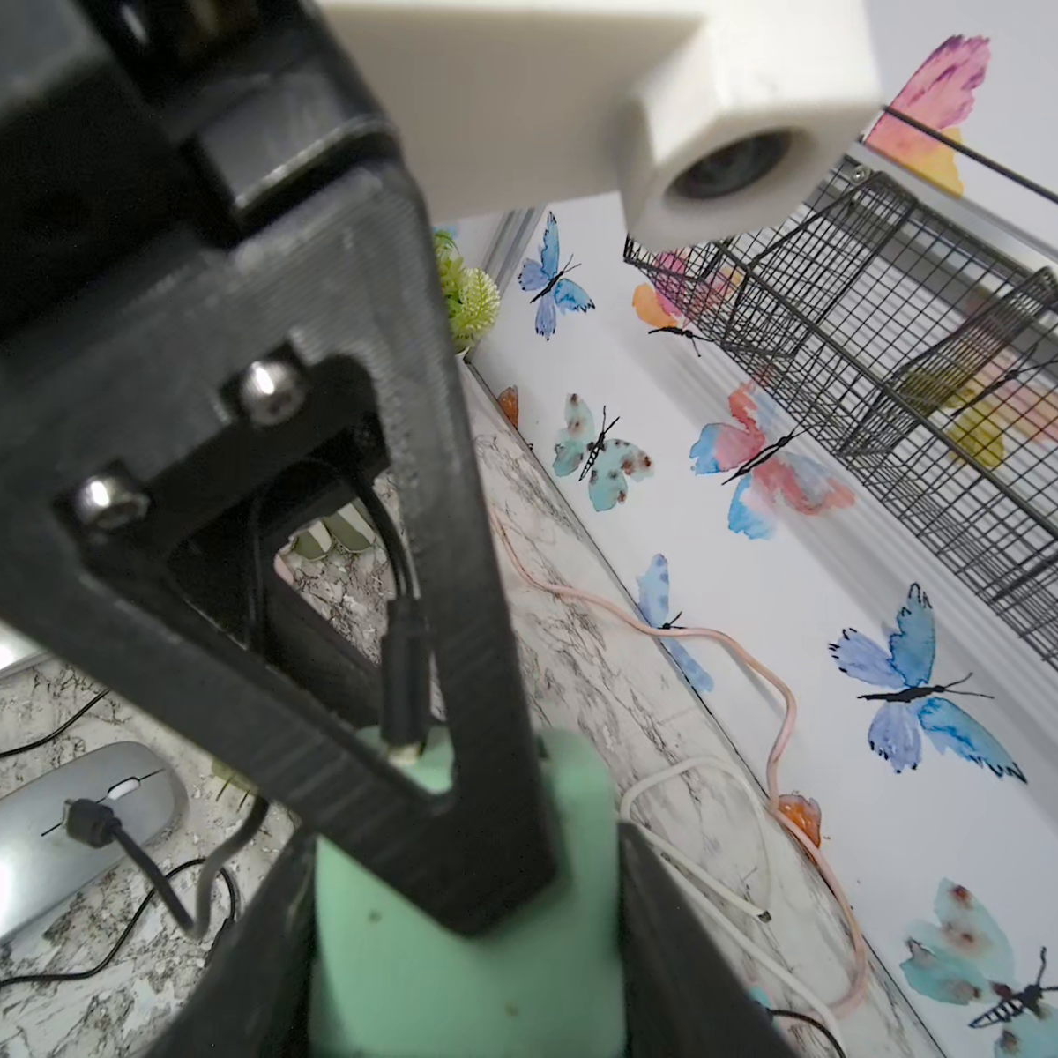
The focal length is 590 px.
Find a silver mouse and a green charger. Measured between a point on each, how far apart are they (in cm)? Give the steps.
Silver mouse: pixel (3, 865), depth ≈ 27.0 cm
Green charger: pixel (421, 989), depth ≈ 7.4 cm
Gap across the image ≈ 22.0 cm
Depth gap = 27.0 - 7.4 = 19.6 cm
Total distance = √(gap across the image² + depth gap²) = √(22.0² + 19.6²) = 29.5 cm
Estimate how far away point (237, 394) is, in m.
0.06
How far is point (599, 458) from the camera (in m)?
0.70
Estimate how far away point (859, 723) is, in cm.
50.1
